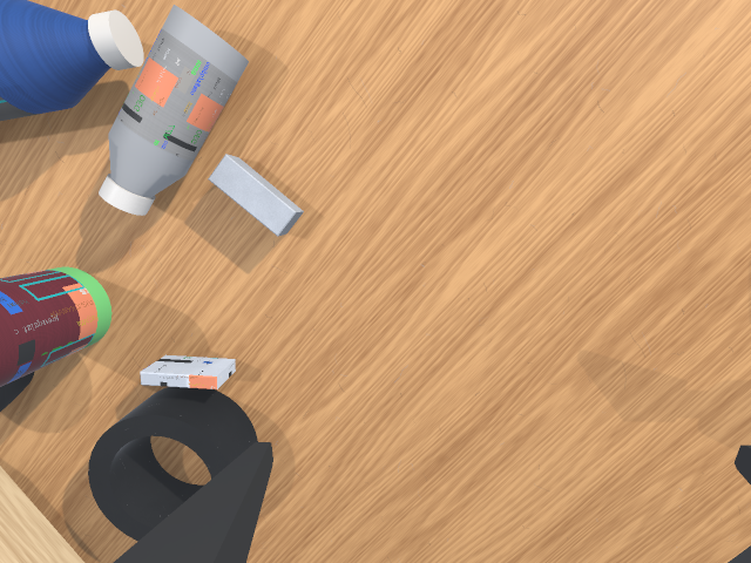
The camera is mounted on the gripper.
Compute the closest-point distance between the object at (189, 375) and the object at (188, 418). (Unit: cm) 1.4
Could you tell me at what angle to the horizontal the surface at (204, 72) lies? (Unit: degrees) 42
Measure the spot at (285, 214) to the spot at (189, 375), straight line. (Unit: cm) 13.4
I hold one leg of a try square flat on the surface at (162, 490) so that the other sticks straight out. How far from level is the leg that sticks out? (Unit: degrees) 0
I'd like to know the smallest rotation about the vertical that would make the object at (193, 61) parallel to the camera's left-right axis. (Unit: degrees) 55
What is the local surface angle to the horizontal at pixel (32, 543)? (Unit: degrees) 90
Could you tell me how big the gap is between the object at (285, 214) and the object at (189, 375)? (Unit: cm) 10.8
